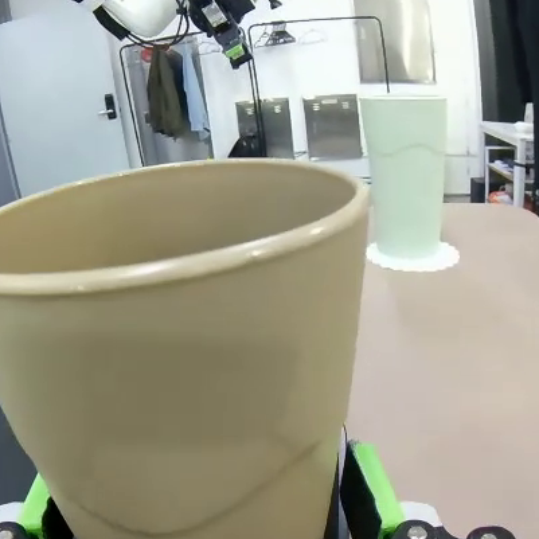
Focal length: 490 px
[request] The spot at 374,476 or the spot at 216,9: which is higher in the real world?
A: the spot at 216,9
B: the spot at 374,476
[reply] A
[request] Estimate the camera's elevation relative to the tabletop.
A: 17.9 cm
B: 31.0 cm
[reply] A
